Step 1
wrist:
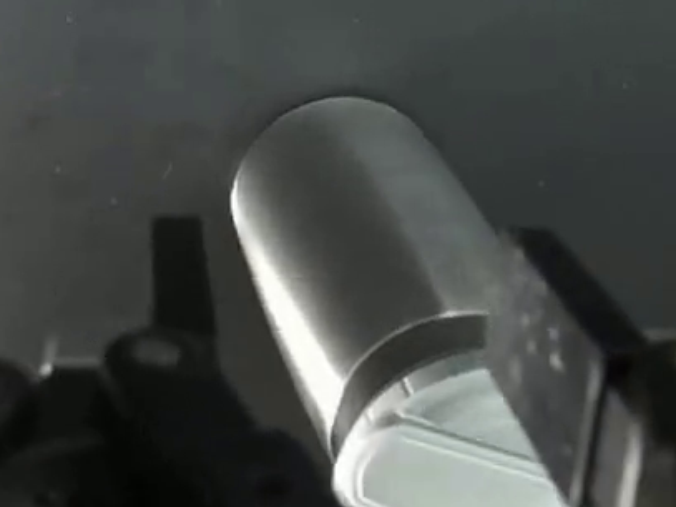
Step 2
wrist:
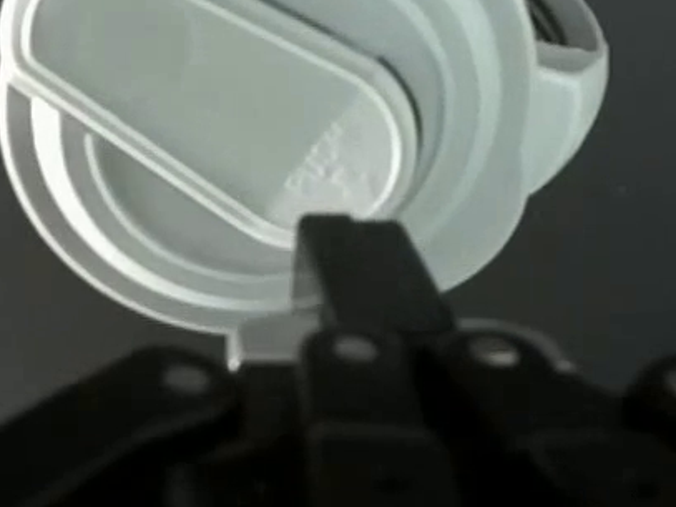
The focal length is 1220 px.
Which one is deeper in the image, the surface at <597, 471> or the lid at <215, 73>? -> My answer is the lid at <215, 73>.
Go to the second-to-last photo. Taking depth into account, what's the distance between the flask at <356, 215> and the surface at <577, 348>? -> Best guess: 29.8 cm.
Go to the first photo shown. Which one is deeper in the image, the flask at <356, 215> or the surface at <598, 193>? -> The surface at <598, 193> is further away.
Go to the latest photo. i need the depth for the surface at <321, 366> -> That's 12.7 cm.
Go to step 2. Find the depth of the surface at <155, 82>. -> 18.9 cm, roughly.
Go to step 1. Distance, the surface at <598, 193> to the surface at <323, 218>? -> Estimated: 19.2 cm.
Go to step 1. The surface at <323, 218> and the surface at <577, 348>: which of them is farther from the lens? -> The surface at <323, 218> is further away.
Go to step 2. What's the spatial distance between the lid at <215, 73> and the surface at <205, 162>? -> roughly 1.6 cm
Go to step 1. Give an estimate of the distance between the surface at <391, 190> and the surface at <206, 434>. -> About 35.3 cm, straight-line.
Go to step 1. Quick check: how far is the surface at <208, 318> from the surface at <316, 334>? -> Roughly 26.9 cm in a straight line.
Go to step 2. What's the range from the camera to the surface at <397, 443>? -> Depth: 10.7 cm.
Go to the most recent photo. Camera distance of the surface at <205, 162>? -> Its depth is about 19.8 cm.
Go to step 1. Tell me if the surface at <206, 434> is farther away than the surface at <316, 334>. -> No.
